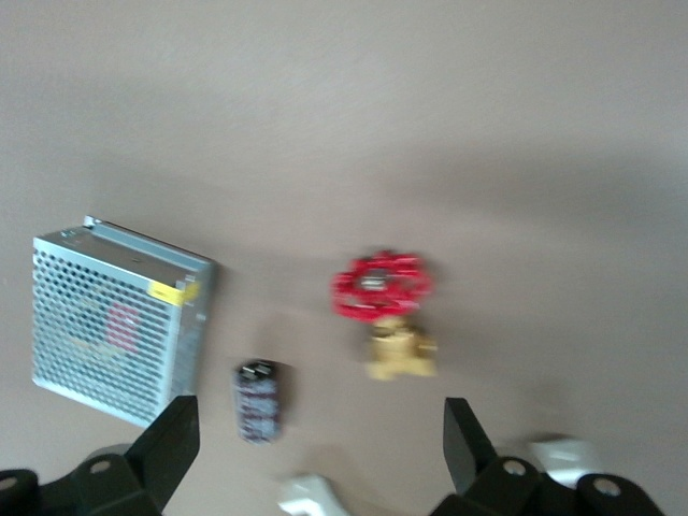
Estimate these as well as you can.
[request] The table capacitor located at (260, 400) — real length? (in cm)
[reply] 5.3cm
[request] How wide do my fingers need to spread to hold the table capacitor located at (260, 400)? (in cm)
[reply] 2.7cm
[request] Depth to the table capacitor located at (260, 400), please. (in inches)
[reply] 10.3in
